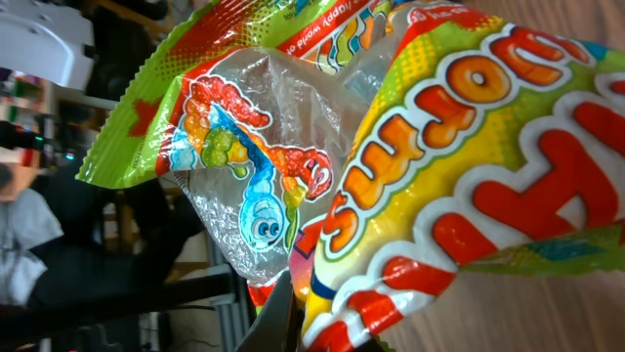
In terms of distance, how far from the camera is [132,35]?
318 mm

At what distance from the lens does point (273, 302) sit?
74mm

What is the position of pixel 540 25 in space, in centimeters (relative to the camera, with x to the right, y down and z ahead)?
(16.2, -10.5, 22.1)

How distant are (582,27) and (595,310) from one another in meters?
0.178

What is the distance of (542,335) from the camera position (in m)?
0.201

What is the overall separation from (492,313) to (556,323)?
0.116 ft

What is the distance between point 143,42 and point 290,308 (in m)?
0.344

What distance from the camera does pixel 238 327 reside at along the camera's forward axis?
0.428 meters

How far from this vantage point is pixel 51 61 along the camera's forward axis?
0.293 metres

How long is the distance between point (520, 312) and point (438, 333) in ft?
0.200

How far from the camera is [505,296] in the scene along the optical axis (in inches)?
8.52

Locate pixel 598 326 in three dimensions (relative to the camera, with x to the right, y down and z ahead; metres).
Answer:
(0.170, 0.089, 0.185)

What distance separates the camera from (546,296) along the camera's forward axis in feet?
0.663

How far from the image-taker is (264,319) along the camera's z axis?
0.217ft

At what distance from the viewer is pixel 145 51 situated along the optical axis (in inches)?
12.70

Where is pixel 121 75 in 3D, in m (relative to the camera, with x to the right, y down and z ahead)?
(-0.190, -0.100, 0.317)
